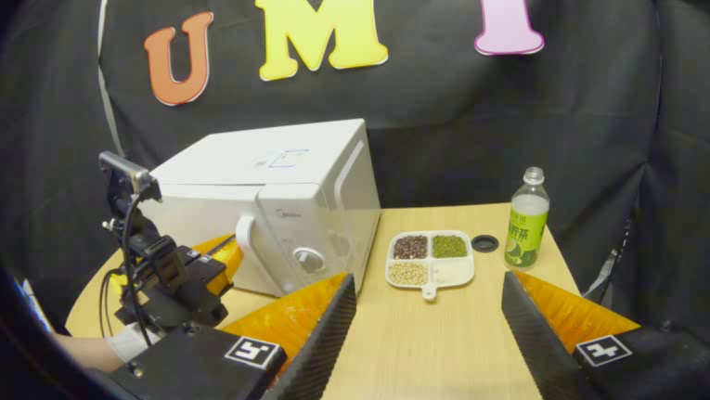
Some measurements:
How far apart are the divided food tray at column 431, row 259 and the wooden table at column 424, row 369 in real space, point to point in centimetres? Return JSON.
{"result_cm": 25}

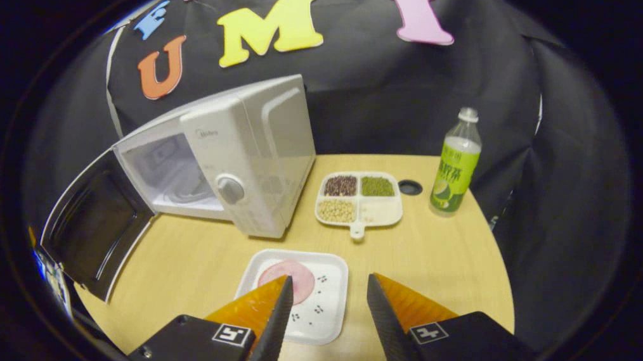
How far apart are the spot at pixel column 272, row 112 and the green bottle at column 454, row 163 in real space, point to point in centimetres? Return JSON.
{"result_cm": 29}

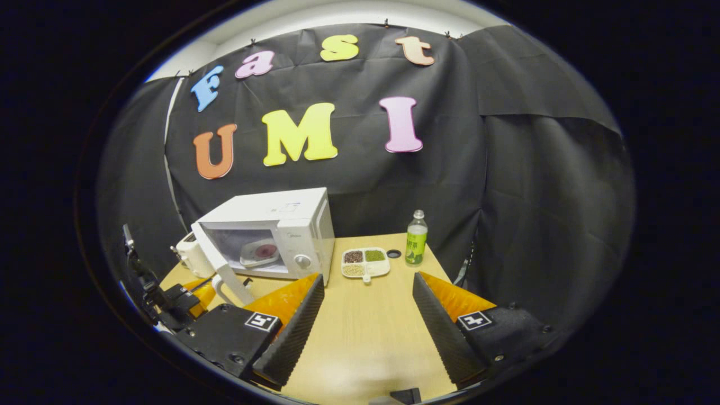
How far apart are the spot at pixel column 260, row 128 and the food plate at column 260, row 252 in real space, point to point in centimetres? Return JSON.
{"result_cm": 64}

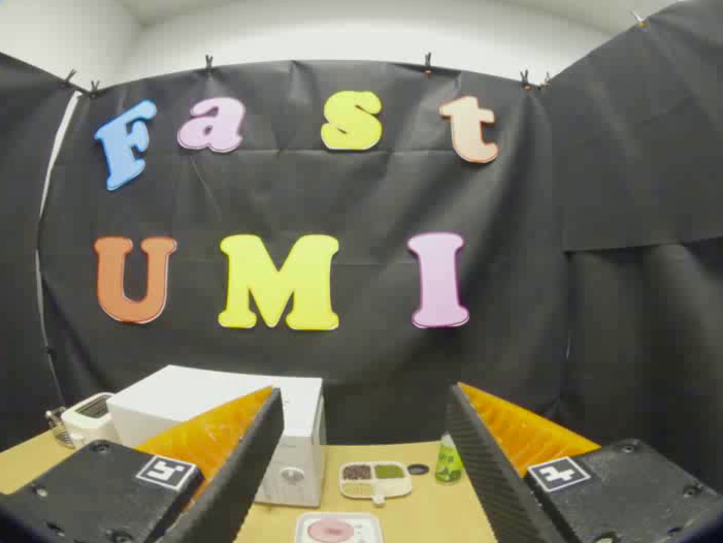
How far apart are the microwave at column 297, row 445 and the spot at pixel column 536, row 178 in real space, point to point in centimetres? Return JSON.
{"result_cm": 112}

